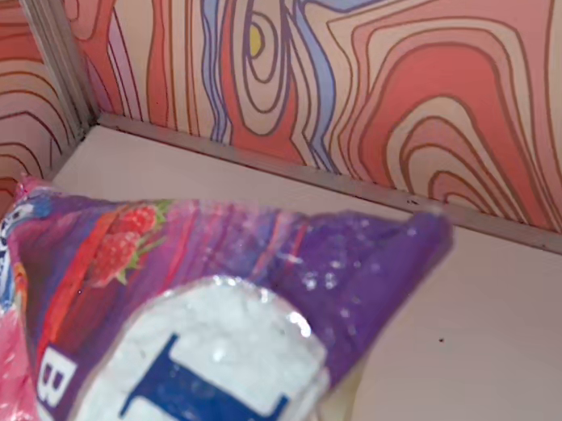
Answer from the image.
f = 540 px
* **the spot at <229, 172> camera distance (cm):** 65.6
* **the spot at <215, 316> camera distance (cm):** 7.5
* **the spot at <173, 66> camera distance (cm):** 64.8
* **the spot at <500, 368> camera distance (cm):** 50.5
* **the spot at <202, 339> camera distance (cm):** 7.4
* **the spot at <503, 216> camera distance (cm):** 61.8
